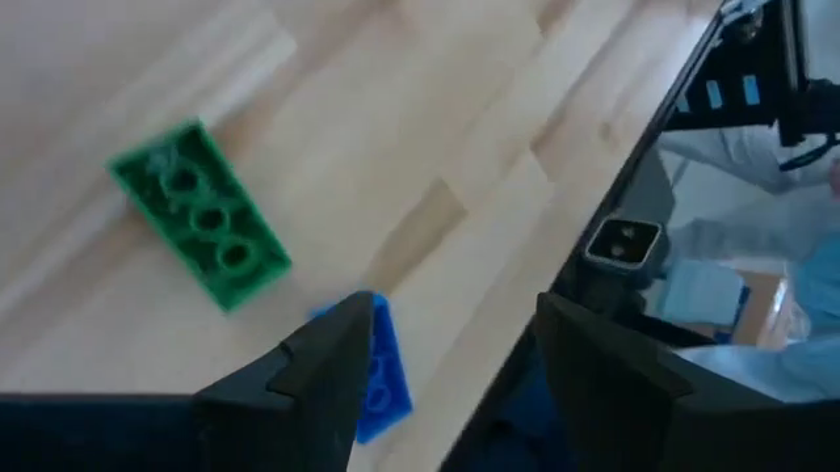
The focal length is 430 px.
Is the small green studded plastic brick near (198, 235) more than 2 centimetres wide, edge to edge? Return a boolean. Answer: True
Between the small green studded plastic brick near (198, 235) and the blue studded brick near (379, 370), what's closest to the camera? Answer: The small green studded plastic brick.
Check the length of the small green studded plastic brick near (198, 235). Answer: 6.3 centimetres.
